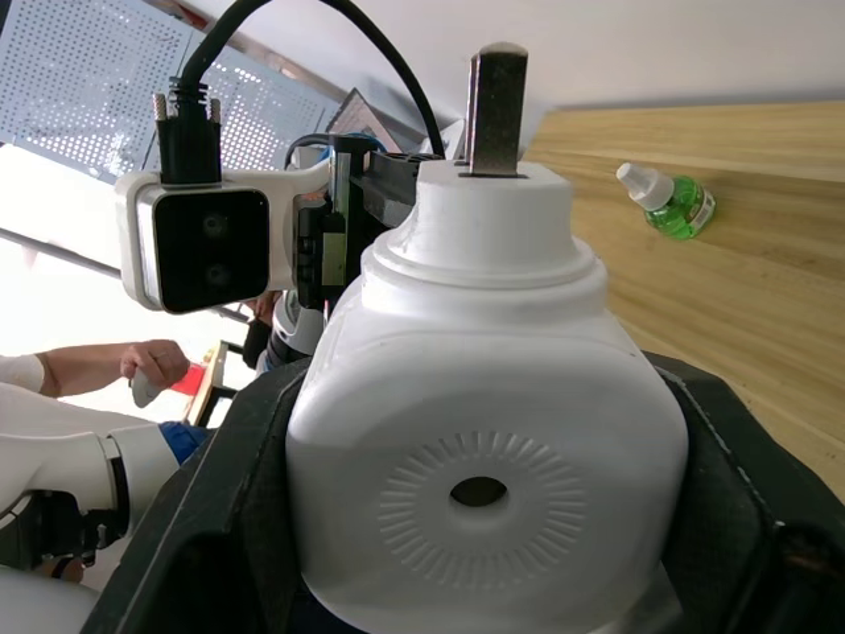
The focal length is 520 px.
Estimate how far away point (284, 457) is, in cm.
7.3
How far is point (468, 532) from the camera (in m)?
0.075
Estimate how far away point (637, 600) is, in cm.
8.1
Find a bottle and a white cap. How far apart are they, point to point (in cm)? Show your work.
Bottle: at (679, 205), depth ≈ 42.9 cm
White cap: at (650, 188), depth ≈ 41.9 cm
Offset across the image ≈ 3.2 cm
Depth offset = 42.9 - 41.9 = 1.0 cm
Distance = √(offset across the image² + depth offset²) = √(3.2² + 1.0²) = 3.4 cm
